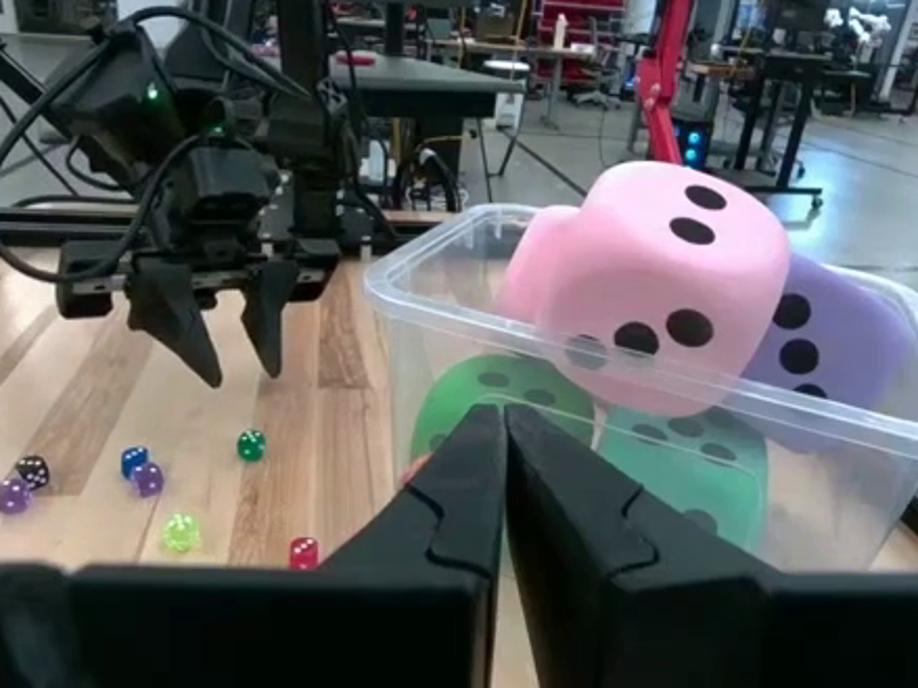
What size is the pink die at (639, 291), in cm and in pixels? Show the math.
Actual span: about 10.1 cm
Endpoints: (590, 391), (699, 172)
Span in pixels = sqrt((699 - 590)^2 + (391 - 172)^2) = 245 px
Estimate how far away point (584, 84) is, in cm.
518.0
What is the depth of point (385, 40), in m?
1.50
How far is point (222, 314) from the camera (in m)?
0.60
